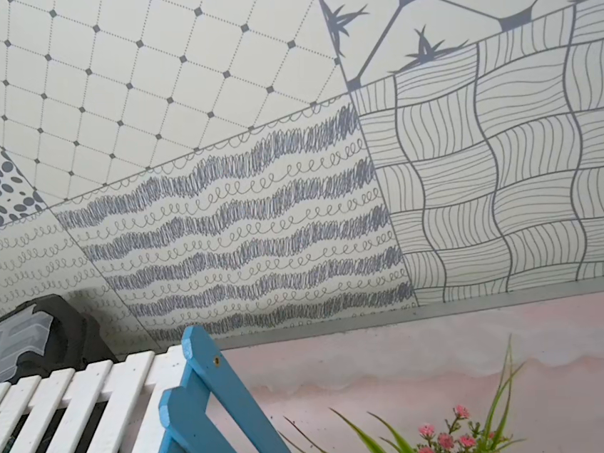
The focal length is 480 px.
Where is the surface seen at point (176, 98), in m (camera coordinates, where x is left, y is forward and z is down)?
(0.131, 0.498, -0.120)

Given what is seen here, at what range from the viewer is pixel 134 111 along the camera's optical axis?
512 mm

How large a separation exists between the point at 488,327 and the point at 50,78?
53.1 cm

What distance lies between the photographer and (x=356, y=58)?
456 mm

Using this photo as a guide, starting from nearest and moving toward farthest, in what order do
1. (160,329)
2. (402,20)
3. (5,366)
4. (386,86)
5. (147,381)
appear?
(147,381) < (402,20) < (386,86) < (5,366) < (160,329)

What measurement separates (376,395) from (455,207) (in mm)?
203

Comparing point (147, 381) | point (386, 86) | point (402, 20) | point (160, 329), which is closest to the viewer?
point (147, 381)

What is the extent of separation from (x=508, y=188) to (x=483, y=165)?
36mm

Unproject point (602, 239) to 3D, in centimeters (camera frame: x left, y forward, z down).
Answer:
(-30.0, 52.9, 1.6)

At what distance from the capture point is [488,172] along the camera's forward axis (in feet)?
1.647

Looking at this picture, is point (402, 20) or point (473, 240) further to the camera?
point (473, 240)

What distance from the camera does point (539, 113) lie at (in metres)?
0.465

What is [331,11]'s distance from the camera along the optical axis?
43.8 cm

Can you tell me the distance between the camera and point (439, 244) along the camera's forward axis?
557 millimetres

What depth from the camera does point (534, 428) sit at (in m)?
0.438

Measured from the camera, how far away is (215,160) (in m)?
0.533

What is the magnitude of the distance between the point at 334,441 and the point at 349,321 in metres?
0.170

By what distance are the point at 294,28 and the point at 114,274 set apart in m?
0.402

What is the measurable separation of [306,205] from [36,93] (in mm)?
319

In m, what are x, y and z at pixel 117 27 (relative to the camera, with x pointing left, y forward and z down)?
(0.179, 0.466, -0.175)

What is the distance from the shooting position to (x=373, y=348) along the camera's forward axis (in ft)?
1.882

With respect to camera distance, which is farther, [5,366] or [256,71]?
[5,366]
